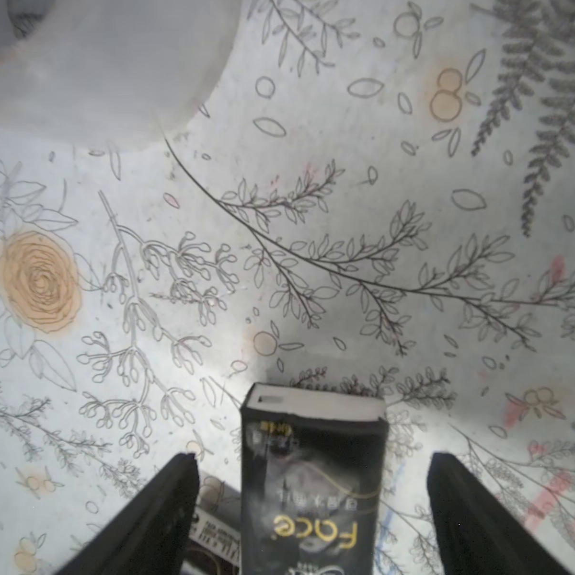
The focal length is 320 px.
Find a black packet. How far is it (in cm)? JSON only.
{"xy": [315, 436], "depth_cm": 9.8}
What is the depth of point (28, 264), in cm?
13.1
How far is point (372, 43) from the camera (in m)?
0.096
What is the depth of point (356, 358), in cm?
11.5
